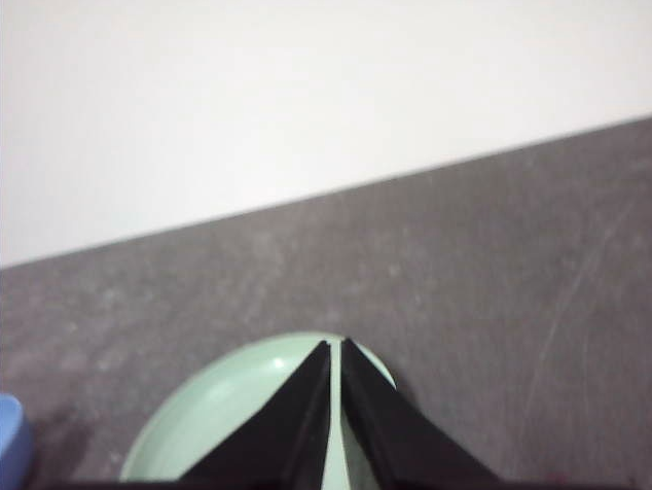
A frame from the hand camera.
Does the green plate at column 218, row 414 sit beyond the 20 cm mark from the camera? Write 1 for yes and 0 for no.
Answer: 1
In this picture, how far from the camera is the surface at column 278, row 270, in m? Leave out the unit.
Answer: 0.580
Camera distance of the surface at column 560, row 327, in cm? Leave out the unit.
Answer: 35.8
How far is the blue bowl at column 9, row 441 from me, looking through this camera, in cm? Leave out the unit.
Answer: 34.4
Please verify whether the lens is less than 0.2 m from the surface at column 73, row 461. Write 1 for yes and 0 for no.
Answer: 0
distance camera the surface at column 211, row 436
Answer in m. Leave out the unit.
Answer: 0.363
